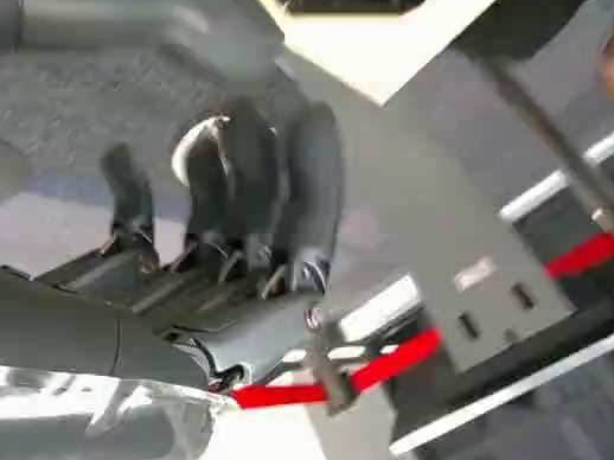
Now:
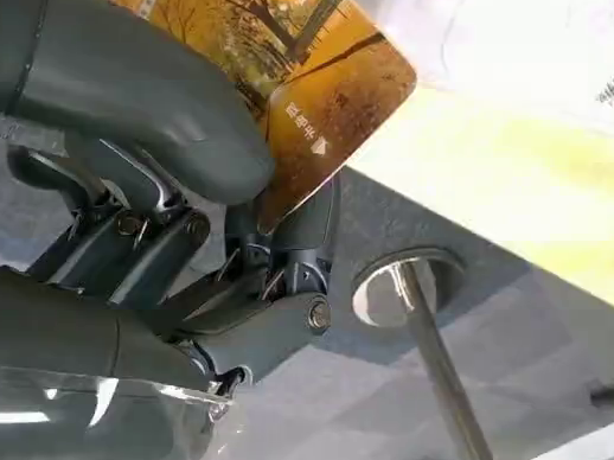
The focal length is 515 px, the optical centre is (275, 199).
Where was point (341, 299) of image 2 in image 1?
[163, 164]
